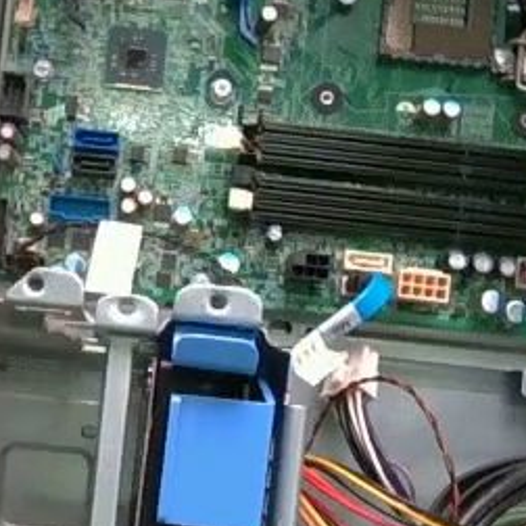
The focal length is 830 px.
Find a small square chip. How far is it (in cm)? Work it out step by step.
Position in the image: (136, 49)
Opposite edges: (133, 89), (139, 29)
Apparent size = √((139 - 133)² + (89 - 29)²) = 60 px
Actual size ≈ 2.2 cm
Distance from the camera = focal length · actual size / apparent size = 830 · 2.2 / 60 = 30.4 cm
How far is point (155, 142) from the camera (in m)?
0.304
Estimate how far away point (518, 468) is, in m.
0.271
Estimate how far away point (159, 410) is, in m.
0.167
